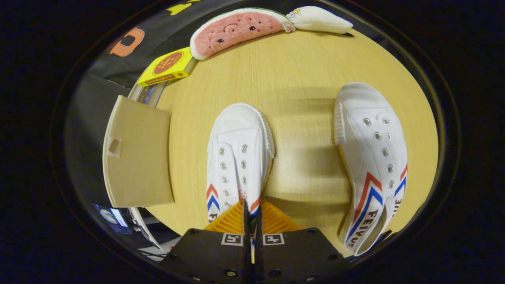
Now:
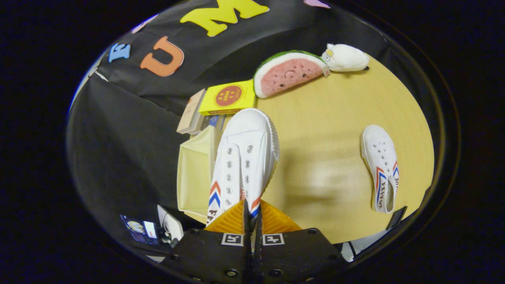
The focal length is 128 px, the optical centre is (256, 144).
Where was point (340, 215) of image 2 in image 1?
hidden
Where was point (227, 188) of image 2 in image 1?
moved
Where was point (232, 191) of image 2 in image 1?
moved
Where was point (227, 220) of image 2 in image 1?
on the gripper
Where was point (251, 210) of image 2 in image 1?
on the gripper
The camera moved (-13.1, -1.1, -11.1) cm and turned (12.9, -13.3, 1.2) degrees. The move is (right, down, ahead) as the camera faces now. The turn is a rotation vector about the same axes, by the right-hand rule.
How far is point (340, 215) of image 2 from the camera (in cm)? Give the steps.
In image 1: hidden, so can't triangulate
Depth ≈ 20.7 cm
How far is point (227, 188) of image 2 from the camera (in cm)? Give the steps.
In image 1: it moved, so can't triangulate
Depth ≈ 13.6 cm
